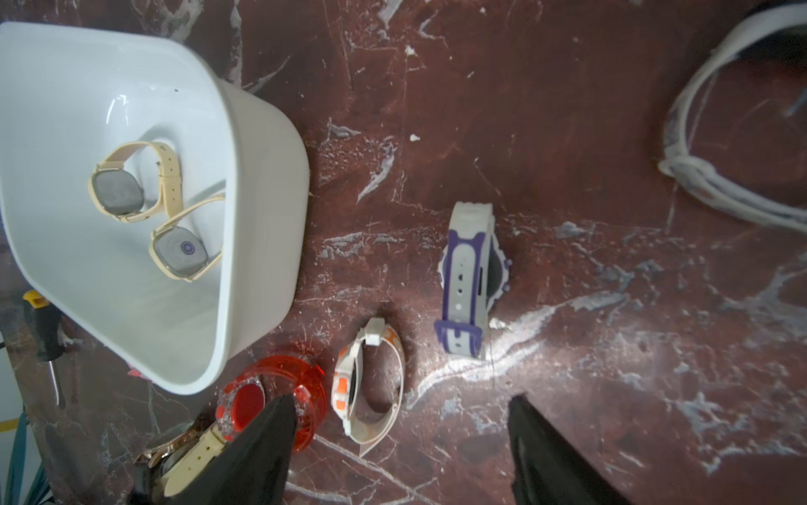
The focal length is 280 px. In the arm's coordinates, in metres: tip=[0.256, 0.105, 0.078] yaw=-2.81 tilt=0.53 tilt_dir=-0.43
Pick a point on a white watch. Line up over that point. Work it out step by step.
White watch: at (686, 169)
Where the gripper would land: (446, 332)
Error right in the picture ≈ 0.089 m
Error up in the picture ≈ 0.076 m
Picture right, in the arm's axes = (cos(yaw), sin(yaw)) = (cos(-2.81), sin(-2.81)) = (-0.946, -0.326)
Picture up, in the arm's axes = (-sin(yaw), cos(yaw)) = (0.326, -0.946)
Move = error right × picture right + error up × picture up = 0.089 × (-0.946, -0.326) + 0.076 × (0.326, -0.946) = (-0.059, -0.101) m
New position = tip + move = (0.256, 0.105) + (-0.059, -0.101) = (0.197, 0.004) m
Length of the move = √((-0.059)² + (-0.101)²) = 0.117 m
Lined up before moving (within 0.02 m)? 0.117 ≥ 0.02, so no
